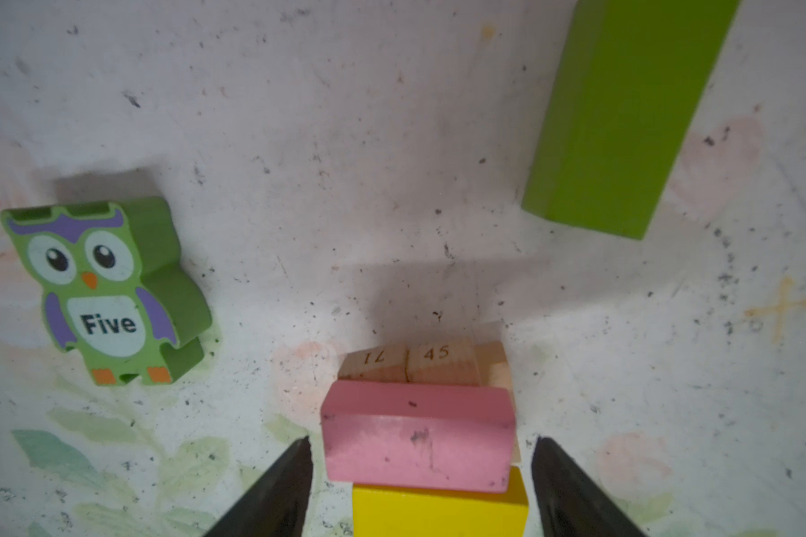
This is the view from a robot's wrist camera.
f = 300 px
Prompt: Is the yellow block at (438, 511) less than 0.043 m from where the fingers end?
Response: Yes.

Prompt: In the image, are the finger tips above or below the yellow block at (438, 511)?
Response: Above.

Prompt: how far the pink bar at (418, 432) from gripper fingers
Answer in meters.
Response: About 0.007 m.

